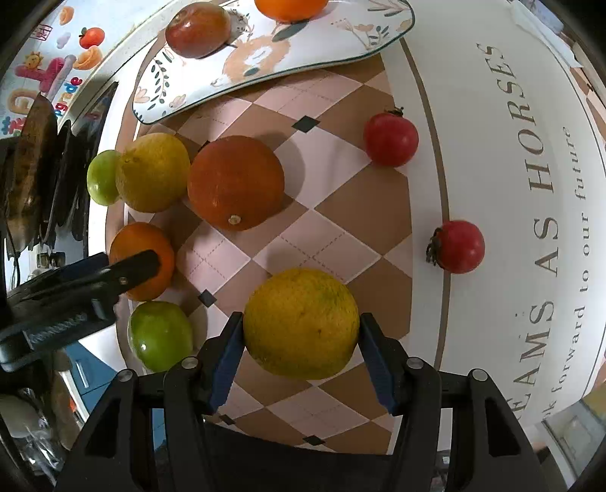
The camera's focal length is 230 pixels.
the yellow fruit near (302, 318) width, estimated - 5.1 cm.
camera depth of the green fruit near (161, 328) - 13.7 cm.
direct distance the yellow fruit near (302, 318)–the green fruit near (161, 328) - 11.2 cm.
